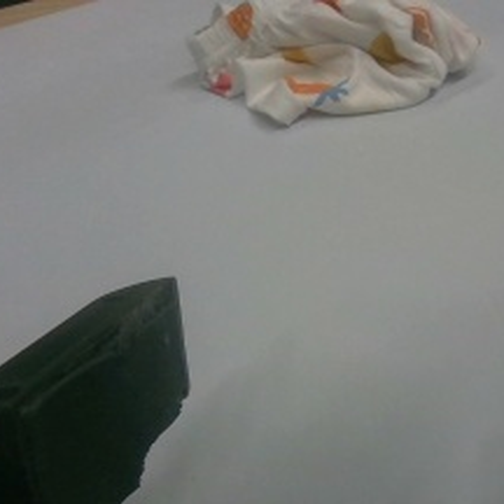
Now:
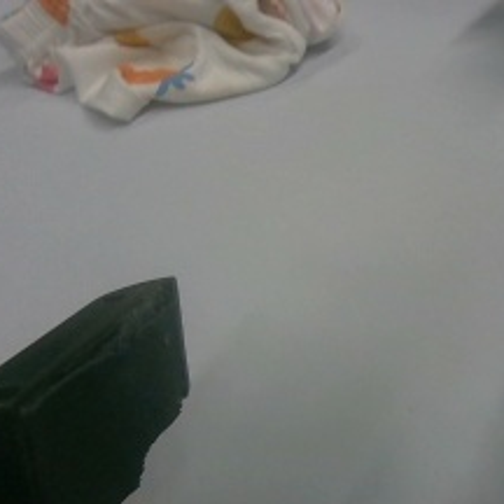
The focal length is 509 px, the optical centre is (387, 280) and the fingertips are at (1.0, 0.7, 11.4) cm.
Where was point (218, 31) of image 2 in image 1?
[372, 54]
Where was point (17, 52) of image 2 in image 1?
[202, 60]
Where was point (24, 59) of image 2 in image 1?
[206, 66]
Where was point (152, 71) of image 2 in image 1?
[311, 84]
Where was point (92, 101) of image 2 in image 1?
[259, 105]
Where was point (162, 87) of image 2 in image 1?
[320, 98]
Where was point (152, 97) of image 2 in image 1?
[310, 106]
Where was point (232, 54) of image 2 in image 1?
[382, 75]
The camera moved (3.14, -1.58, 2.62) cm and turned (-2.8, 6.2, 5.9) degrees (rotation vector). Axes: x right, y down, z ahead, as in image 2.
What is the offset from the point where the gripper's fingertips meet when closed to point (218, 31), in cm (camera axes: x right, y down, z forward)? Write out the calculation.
Same point in image 1: (372, 54)
Lens distortion: small
With the camera's turn undone = (372, 54) rotated by (2.8, -6.2, -5.9) degrees = (290, 26)
Parallax in x = 290 - 218 = 72 px
Pixels from centre = 290 - 387 = -97 px
Depth = (focal length × move right - pixels from centre × move ahead) / parallax = (509 × 3.14 - (-97) × 2.62) / 72 = (1598.26 - (-254.14)) / 72 = 1852.4 / 72 = 25.7 cm
Right of the camera = (x - centre x) × depth / focal length = (218 - 387) × 25.7 / 509 = -8.5 cm
Down from the camera = (y - centre y) × depth / focal length = (31 - 280) × 25.7 / 509 = -12.6 cm
From the fingertips = (right, down, depth) - fingertips = (-8.5, -12.6, 25.7) - (1.0, 0.7, 11.4) = (-9.5, -13.3, 14.3) cm
If I closed now, would that point be between the fingertips? no
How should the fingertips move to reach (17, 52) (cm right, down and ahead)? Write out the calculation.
Same point in image 1: (202, 60)
Lens distortion: small
With the camera's turn undone = (202, 60) rotated by (2.8, -6.2, -5.9) degrees = (107, 43)
Parallax in x = 107 - 17 = 90 px
Pixels from centre = 107 - 387 = -280 px
Depth = (focal length × move right - pixels from centre × move ahead) / parallax = (509 × 3.14 - (-280) × 2.62) / 90 = (1598.26 - (-733.6)) / 90 = 2331.86 / 90 = 25.9 cm
Right of the camera ≈ -19.1 cm
Down from the camera ≈ -11.8 cm
From the fingertips = (right, down, depth) - fingertips = (-19.1, -11.8, 25.9) - (1.0, 0.7, 11.4) = (-20.1, -12.5, 14.5) cm
If I closed now, would that point be between the fingertips? no
